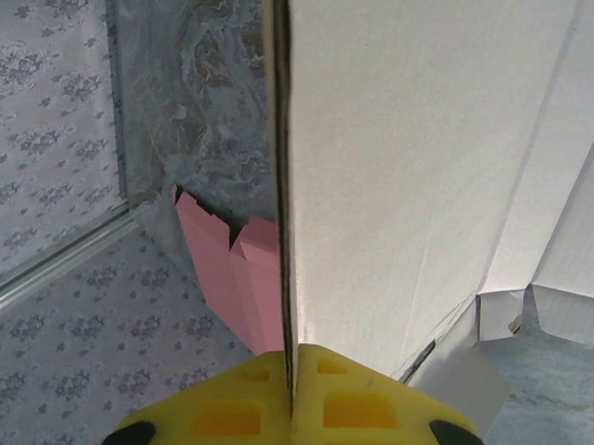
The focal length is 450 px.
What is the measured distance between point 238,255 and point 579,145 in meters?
0.361

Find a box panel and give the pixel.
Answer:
(411,102)

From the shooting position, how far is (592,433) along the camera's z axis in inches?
13.28

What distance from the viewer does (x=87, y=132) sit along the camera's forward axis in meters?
0.590

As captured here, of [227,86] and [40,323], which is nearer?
[227,86]

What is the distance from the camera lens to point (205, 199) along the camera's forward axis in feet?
1.779

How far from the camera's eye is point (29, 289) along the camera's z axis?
0.700 m

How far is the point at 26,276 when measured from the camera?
2.286 ft

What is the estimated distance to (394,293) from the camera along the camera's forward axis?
137 millimetres

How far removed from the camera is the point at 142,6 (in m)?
0.412

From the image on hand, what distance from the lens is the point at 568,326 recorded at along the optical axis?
21.0 centimetres

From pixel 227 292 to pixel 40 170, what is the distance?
0.968 feet

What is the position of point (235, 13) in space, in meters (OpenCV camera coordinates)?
(-0.047, -0.163, 0.337)

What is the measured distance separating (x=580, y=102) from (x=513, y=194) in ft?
0.131

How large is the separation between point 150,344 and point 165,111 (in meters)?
0.398

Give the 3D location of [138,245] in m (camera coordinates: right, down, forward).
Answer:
(-0.283, 0.042, 0.794)

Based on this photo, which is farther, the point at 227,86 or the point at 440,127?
the point at 227,86

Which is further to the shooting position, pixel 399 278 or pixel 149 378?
pixel 149 378
